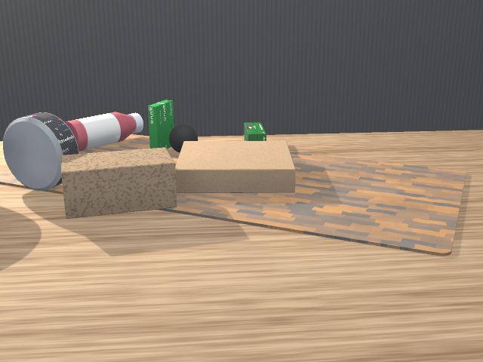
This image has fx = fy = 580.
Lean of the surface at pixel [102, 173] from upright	0 deg
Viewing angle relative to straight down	71 deg
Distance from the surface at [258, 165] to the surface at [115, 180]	0.164 m
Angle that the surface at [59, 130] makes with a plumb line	41 deg
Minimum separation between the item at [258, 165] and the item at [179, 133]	0.023 m
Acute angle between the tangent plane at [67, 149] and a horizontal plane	79 deg
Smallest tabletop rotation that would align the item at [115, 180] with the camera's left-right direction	16 deg
